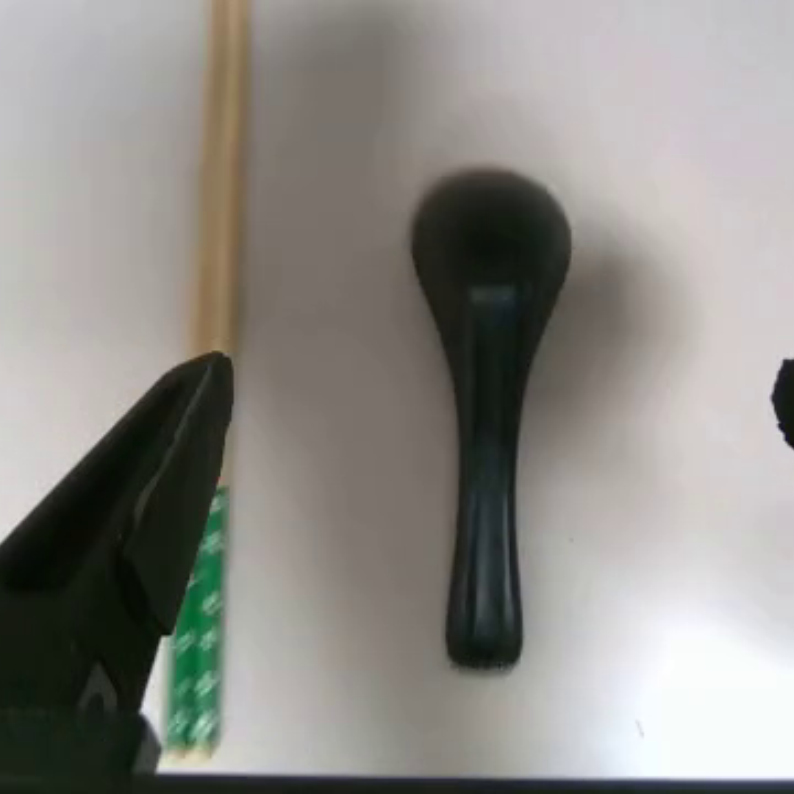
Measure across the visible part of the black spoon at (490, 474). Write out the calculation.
True size ≈ 13.9 cm
Edge pixels: (490, 170), (490, 669)
Size in pixels = 669 - 170 = 499 px
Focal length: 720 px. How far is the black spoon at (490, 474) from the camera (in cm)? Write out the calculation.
Depth = focal length · true size / size in pixels = 720 · 13.9 / 499 = 20.1 cm
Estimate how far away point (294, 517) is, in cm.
20.5
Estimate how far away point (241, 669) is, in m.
0.200
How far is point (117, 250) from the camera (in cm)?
21.4
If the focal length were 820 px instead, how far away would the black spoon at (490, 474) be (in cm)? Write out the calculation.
Depth = focal length · true size / size in pixels = 820 · 13.9 / 499 = 22.8 cm
